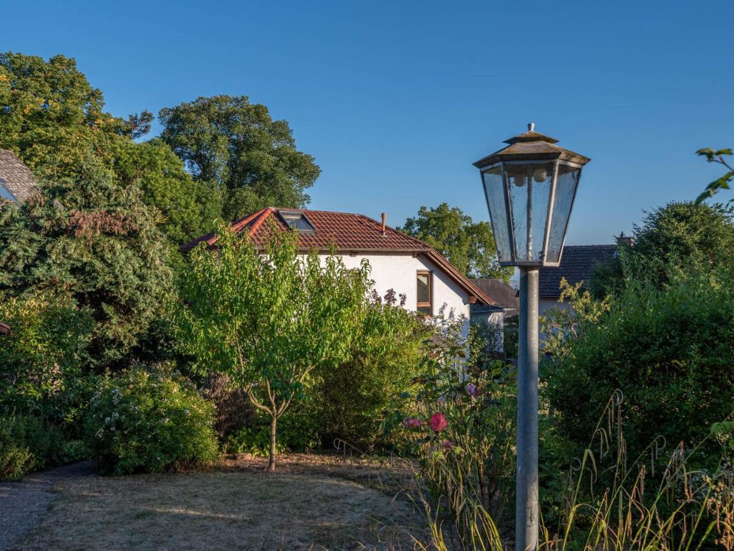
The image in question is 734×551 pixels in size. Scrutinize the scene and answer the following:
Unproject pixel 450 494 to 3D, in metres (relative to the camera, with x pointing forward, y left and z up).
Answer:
(4.85, -0.66, -1.71)

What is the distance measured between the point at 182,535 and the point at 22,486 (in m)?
3.61

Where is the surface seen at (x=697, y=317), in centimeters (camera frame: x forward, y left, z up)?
(507, -270, -34)

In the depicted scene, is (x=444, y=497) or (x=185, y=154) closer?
(x=444, y=497)

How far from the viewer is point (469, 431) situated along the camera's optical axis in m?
6.14

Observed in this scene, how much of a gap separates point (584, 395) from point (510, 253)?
2.84 metres

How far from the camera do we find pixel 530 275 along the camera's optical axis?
3.28 m

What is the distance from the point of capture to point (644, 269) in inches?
636

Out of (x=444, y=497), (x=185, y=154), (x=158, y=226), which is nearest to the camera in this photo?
(x=444, y=497)

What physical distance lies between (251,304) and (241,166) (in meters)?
31.6

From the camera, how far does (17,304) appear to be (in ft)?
38.2

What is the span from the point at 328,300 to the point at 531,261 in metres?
6.26

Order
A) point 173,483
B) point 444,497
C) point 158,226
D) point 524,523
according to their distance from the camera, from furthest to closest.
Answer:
1. point 158,226
2. point 173,483
3. point 444,497
4. point 524,523

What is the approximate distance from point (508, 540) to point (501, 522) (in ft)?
1.47

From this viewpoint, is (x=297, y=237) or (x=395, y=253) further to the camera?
(x=395, y=253)

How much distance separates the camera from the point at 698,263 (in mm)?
8771

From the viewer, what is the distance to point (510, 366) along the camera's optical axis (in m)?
7.31

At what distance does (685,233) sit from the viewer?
659 inches

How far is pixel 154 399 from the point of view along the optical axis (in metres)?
9.61

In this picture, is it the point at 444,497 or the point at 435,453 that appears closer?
the point at 435,453

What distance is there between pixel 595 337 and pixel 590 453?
210 cm

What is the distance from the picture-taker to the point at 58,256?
13.3 meters

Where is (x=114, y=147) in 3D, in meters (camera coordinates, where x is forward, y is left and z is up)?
(28.95, 11.87, 6.01)
